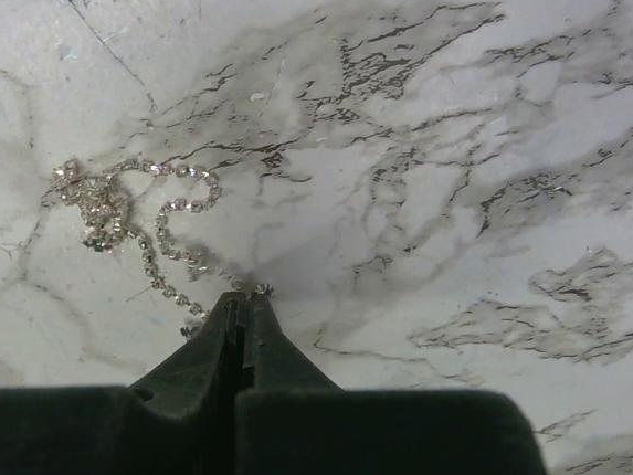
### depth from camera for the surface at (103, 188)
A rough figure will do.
Around 13 centimeters.

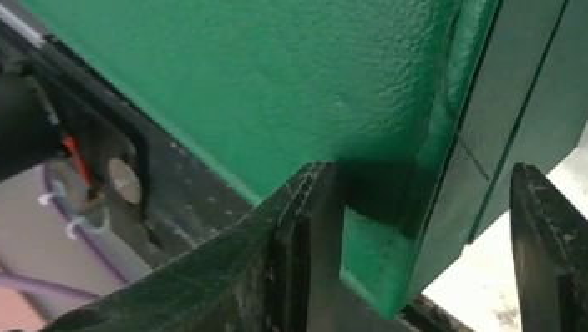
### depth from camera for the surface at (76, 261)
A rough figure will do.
Around 63 centimeters.

